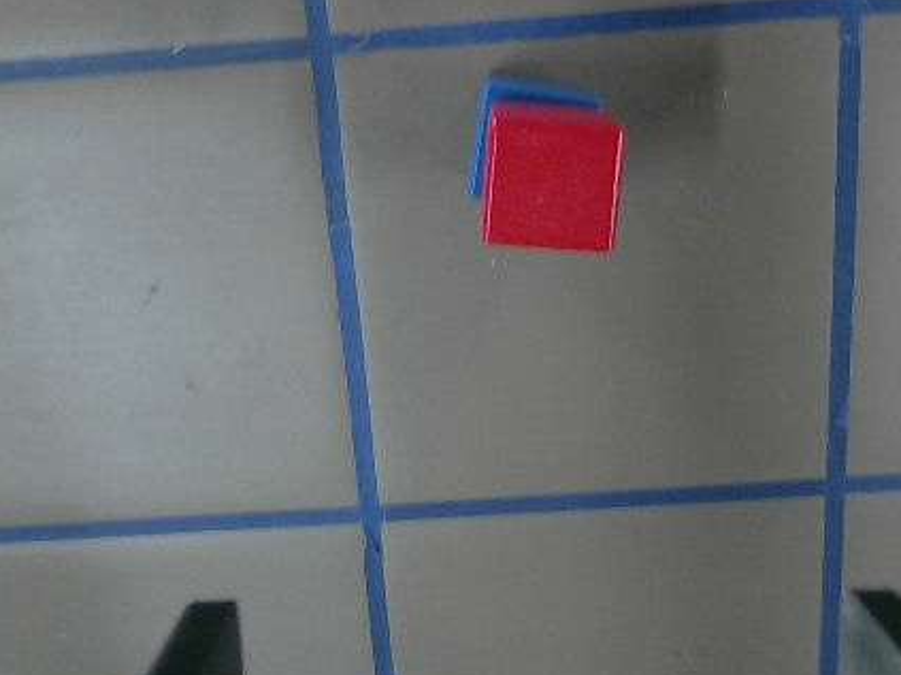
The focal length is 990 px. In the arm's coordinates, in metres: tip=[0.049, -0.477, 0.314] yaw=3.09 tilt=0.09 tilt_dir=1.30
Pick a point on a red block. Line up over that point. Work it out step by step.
Red block: at (554, 156)
Where the gripper would land: (501, 250)
Offset right in the picture ≈ 0.019 m
Offset up in the picture ≈ 0.054 m
Picture right, in the arm's axes = (cos(yaw), sin(yaw)) = (cos(3.09), sin(3.09)) = (-0.999, 0.052)
Picture up, in the arm's axes = (-sin(yaw), cos(yaw)) = (-0.052, -0.999)
Move = offset right × picture right + offset up × picture up = 0.019 × (-0.999, 0.052) + 0.054 × (-0.052, -0.999) = (-0.022, -0.053) m
New position = tip + move = (0.049, -0.477) + (-0.022, -0.053) = (0.027, -0.530) m
Distance to move = √((-0.022)² + (-0.053)²) = 0.057 m
Lined up before moving (within 0.02 m)? 0.057 ≥ 0.02, so no
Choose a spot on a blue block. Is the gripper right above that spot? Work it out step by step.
Blue block: at (503, 90)
Where the gripper would land: (501, 250)
Offset right in the picture ≈ 0.001 m
Offset up in the picture ≈ 0.077 m
Picture right, in the arm's axes = (cos(yaw), sin(yaw)) = (cos(3.09), sin(3.09)) = (-0.999, 0.052)
Picture up, in the arm's axes = (-sin(yaw), cos(yaw)) = (-0.052, -0.999)
Move = offset right × picture right + offset up × picture up = 0.001 × (-0.999, 0.052) + 0.077 × (-0.052, -0.999) = (-0.005, -0.077) m
New position = tip + move = (0.049, -0.477) + (-0.005, -0.077) = (0.044, -0.554) m
Distance to move = √((-0.005)² + (-0.077)²) = 0.077 m
Lined up (within 0.02 m)? 0.077 ≥ 0.02, so no
